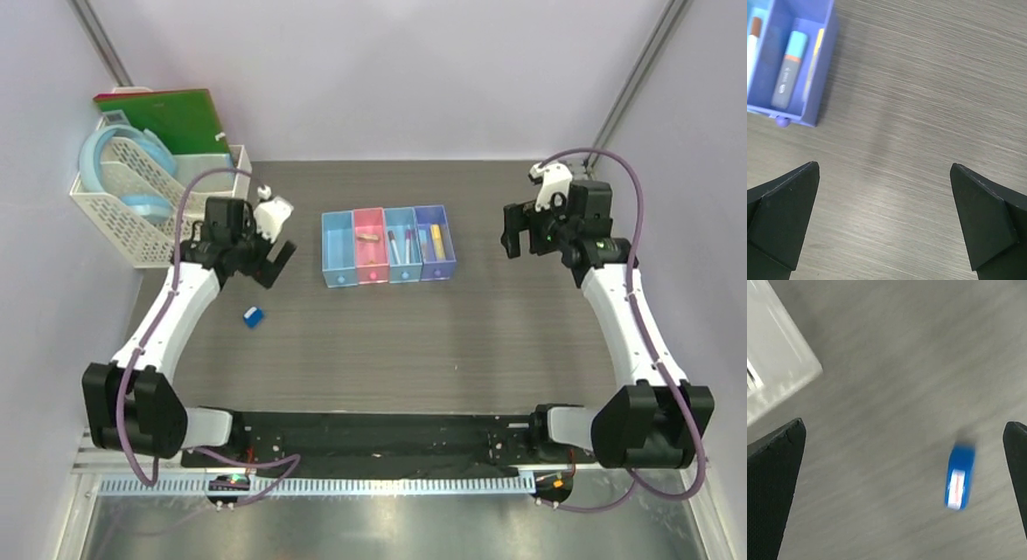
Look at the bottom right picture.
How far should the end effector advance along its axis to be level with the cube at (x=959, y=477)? 2.7 centimeters
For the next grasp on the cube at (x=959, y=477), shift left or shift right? Right
